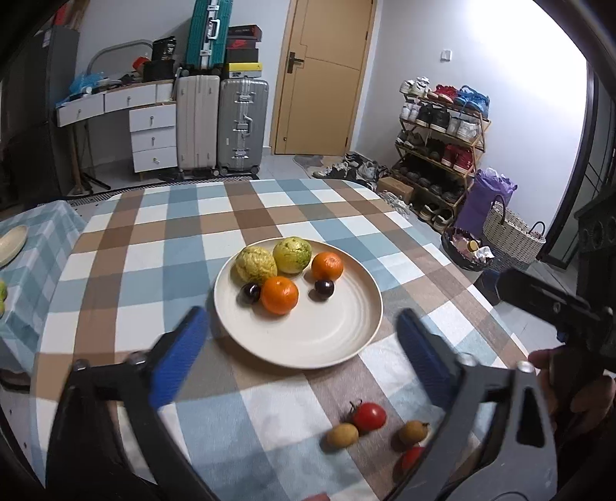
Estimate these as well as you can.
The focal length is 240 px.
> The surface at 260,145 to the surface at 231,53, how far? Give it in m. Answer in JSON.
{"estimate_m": 0.79}
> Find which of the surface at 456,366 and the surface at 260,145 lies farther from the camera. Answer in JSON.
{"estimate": "surface at 260,145"}
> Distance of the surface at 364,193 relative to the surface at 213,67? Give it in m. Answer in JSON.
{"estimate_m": 1.49}
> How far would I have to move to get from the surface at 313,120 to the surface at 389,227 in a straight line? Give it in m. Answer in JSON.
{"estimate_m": 2.16}
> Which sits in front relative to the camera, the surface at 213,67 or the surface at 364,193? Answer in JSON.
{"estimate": "surface at 364,193"}
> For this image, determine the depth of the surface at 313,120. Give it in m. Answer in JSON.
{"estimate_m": 2.26}
